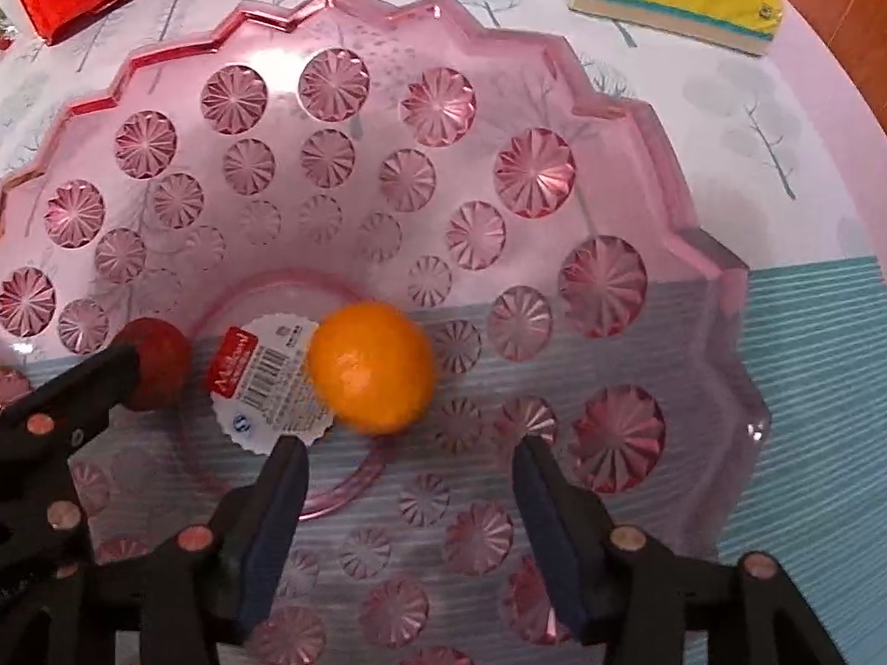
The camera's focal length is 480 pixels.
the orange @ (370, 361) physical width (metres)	0.039
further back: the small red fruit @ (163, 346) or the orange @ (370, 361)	small red fruit
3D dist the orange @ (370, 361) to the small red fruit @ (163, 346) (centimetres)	8.1
